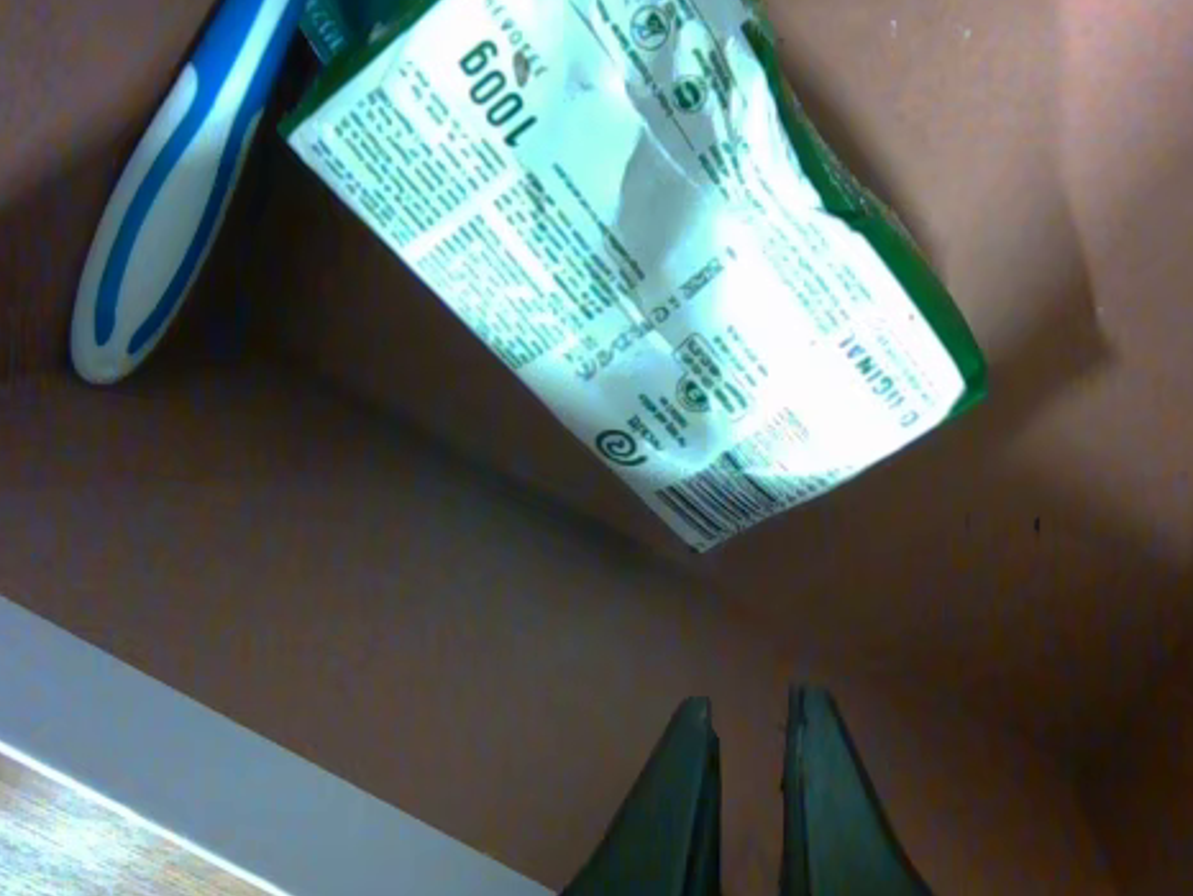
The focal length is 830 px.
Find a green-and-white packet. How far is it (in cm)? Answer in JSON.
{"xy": [559, 136], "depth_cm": 9.8}
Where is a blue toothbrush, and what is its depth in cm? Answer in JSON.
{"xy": [172, 195], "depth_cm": 11.6}
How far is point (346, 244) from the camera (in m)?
0.15
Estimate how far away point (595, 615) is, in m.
0.14
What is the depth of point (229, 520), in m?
0.11
